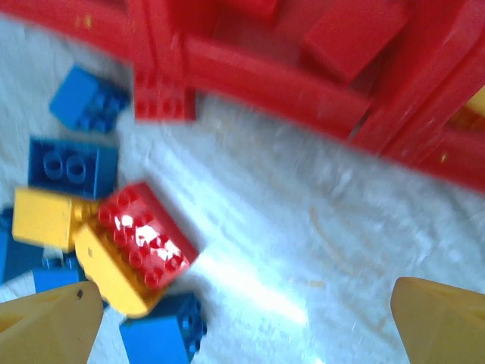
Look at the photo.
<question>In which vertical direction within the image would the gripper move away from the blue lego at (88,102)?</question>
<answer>down</answer>
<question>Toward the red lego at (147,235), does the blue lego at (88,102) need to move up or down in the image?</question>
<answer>down</answer>
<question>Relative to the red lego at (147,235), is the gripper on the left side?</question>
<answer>no</answer>
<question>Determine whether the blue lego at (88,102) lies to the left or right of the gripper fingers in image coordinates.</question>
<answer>left</answer>
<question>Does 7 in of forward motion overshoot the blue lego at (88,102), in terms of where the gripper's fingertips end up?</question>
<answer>yes</answer>
